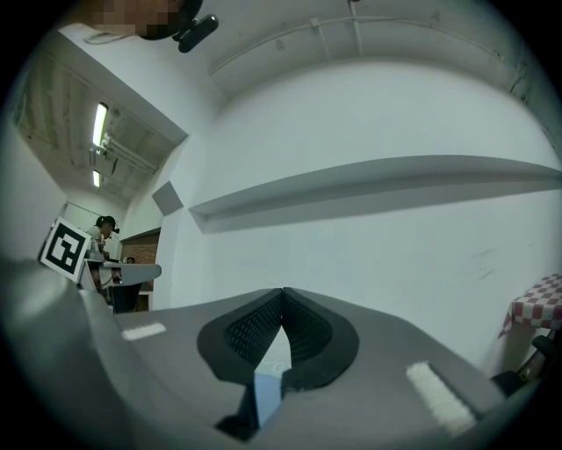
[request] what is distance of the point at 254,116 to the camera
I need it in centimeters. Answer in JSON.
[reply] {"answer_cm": 82.8}
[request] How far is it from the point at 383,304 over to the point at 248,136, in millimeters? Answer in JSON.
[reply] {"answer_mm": 1103}
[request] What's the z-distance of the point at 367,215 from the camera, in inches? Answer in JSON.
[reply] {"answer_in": 19.7}
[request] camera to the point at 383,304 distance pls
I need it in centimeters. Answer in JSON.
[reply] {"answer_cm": 37.7}
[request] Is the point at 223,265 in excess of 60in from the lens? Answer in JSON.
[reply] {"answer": false}
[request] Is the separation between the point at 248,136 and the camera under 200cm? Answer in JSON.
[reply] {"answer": true}
